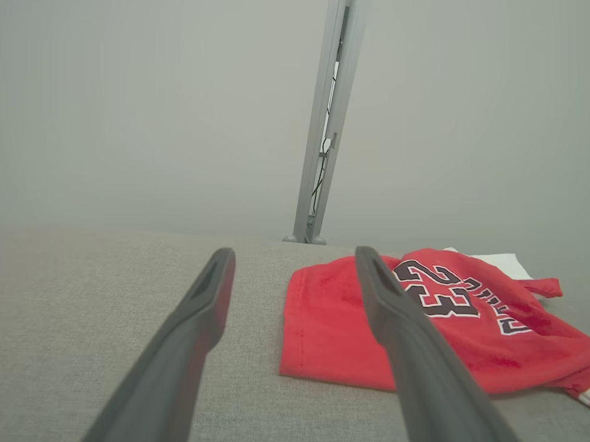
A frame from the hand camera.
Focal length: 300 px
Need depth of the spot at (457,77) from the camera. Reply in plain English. Close to 62.1 centimeters.
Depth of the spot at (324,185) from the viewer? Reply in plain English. It's about 71.5 centimeters away.
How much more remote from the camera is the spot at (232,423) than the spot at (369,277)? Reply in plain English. The spot at (232,423) sits 11.3 centimeters further back.
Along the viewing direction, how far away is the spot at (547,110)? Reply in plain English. It's 65.5 centimeters away.
